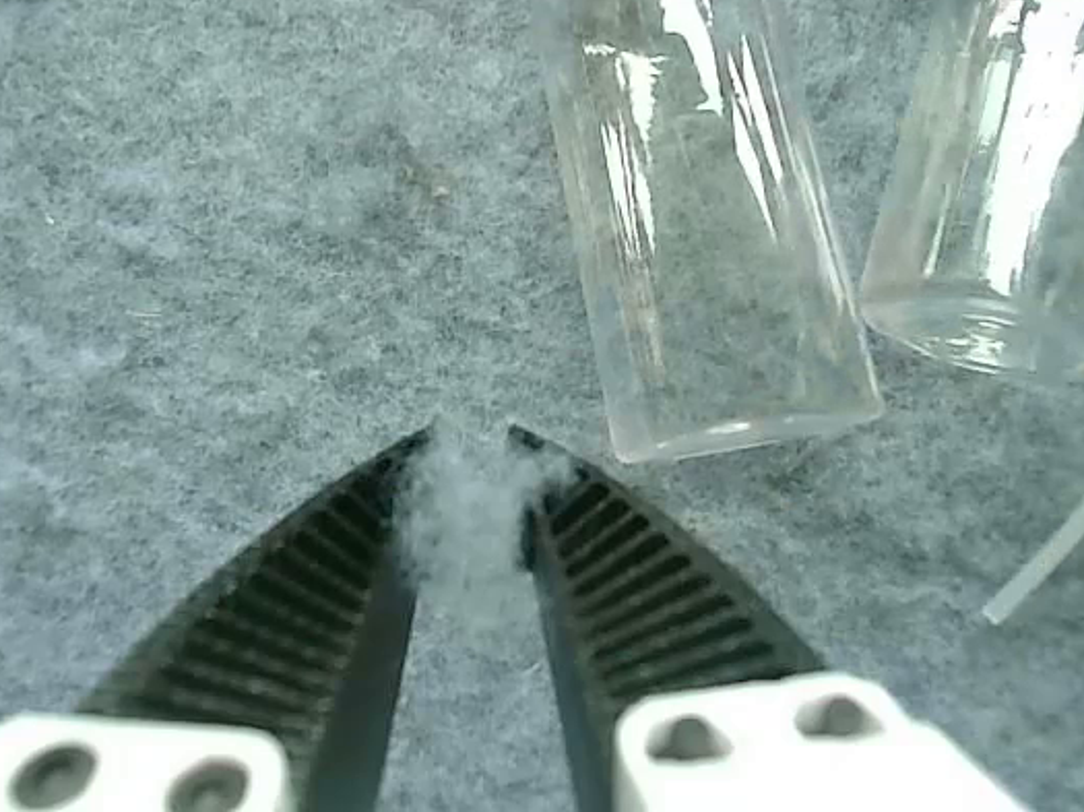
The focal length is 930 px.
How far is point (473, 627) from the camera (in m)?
0.162
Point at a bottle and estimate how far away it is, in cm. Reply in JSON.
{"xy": [721, 310], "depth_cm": 17.3}
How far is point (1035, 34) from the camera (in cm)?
16.2
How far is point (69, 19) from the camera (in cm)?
18.6
